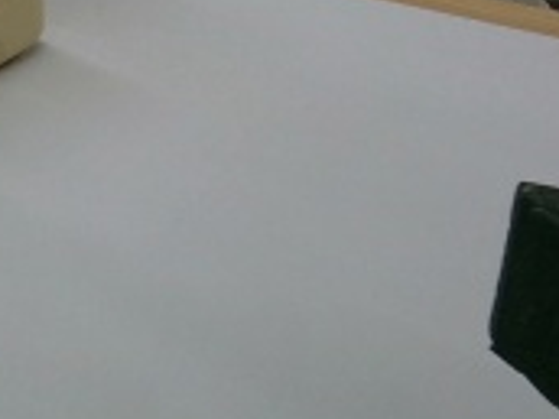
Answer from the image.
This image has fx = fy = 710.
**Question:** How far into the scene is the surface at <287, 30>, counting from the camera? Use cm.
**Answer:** 37.4 cm

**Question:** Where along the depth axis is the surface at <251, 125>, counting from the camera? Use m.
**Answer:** 0.296 m

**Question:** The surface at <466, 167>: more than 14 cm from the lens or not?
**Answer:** yes

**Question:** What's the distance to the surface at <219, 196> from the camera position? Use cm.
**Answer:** 25.5 cm

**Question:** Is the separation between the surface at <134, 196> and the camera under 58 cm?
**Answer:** yes

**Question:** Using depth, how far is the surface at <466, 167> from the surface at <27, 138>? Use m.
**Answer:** 0.170 m

